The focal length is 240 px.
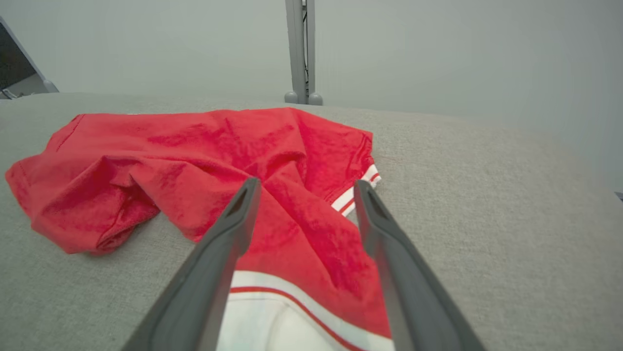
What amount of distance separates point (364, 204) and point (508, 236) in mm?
184

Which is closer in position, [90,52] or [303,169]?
[303,169]

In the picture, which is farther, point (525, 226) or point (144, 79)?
point (144, 79)

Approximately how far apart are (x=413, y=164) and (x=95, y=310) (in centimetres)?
30.5

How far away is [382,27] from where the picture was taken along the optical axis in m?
0.528

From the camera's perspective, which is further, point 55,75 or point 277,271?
point 55,75

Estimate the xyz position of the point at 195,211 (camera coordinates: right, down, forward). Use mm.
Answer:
(-87, 29, 178)

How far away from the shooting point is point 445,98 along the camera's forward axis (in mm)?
589

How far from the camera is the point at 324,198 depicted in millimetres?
219

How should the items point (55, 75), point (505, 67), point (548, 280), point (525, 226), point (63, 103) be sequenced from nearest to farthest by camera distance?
point (548, 280)
point (525, 226)
point (63, 103)
point (505, 67)
point (55, 75)

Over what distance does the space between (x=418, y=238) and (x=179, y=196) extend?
0.632ft

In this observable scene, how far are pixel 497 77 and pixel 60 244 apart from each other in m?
0.760

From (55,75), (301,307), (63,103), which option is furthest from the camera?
(55,75)

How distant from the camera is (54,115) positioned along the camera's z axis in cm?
38.8

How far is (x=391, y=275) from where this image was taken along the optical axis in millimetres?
70

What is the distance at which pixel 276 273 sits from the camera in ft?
0.505

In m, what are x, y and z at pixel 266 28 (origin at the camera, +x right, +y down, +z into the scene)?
(-0.111, -0.356, 0.580)

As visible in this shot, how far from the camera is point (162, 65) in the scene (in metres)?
0.711

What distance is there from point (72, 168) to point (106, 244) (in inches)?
3.35

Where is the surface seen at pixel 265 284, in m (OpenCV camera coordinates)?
(-0.029, 0.073, 0.153)

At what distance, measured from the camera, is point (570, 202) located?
22.5 cm

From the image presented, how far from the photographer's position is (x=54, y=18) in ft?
2.230

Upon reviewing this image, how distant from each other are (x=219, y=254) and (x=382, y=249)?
5.1 centimetres
